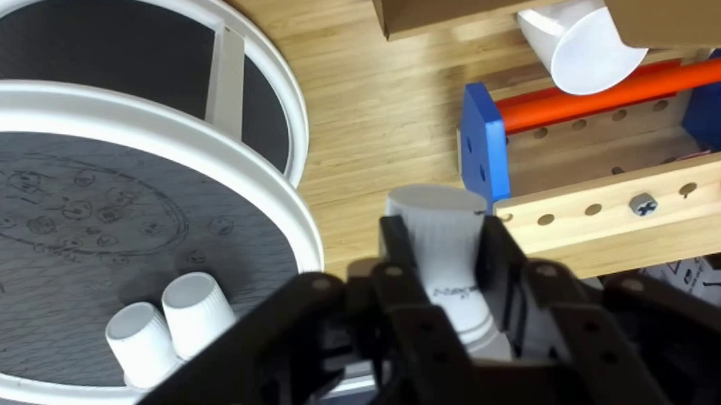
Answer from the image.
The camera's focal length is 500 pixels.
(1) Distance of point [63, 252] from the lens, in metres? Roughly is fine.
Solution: 0.31 m
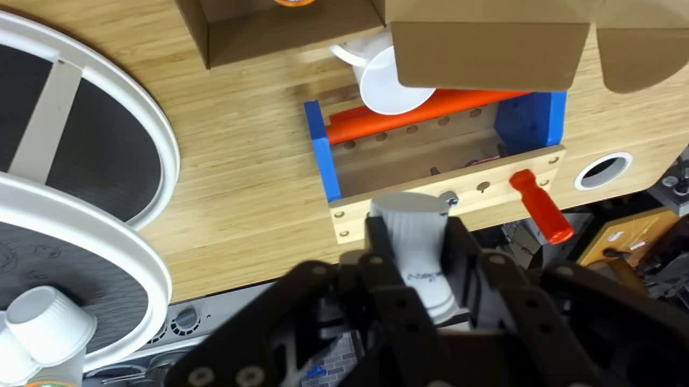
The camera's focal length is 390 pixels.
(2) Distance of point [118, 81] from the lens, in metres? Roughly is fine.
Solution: 0.35 m
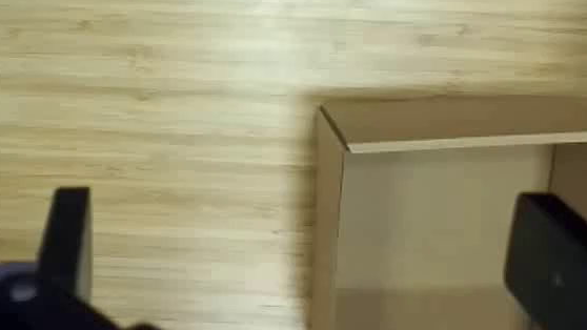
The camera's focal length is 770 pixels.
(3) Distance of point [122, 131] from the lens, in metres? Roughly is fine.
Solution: 0.46 m
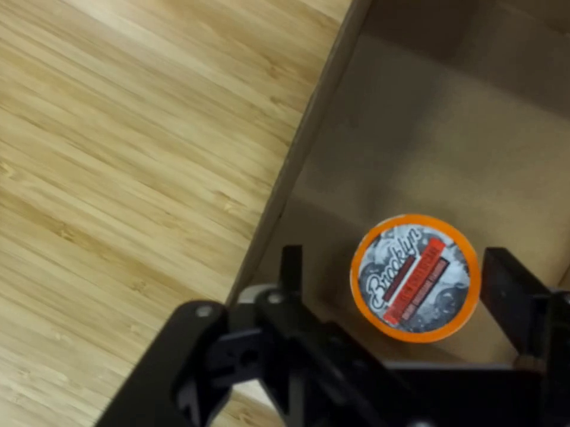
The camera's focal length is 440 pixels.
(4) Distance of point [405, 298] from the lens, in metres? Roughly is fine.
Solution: 0.16 m
